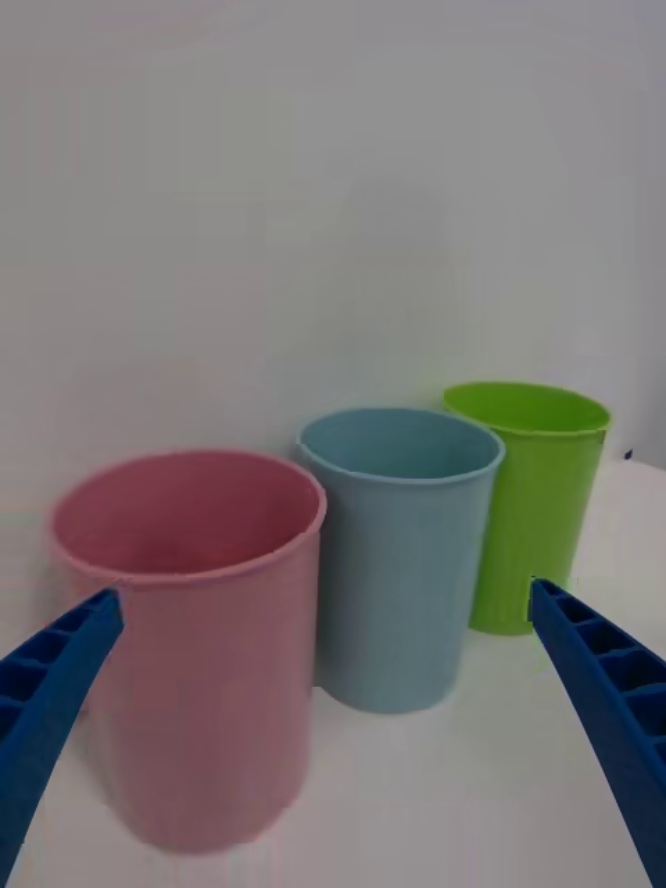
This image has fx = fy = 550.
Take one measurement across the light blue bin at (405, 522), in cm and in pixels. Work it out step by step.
Physical span ≈ 26.3 cm
Edge pixels: (397, 410), (424, 708)
Apparent span = √((424 - 397)² + (708 - 410)²) = 299 px
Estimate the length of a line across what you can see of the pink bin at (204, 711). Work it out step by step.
Physical span ≈ 26.5 cm
Edge pixels: (188, 453), (188, 851)
Apparent span = 851 - 453 = 398 px
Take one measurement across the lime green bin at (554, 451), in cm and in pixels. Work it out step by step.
Physical span ≈ 26.3 cm
Edge pixels: (527, 385), (527, 632)
Apparent span = 632 - 385 = 247 px
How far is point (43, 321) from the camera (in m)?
0.345
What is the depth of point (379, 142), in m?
0.450
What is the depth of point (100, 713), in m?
0.329
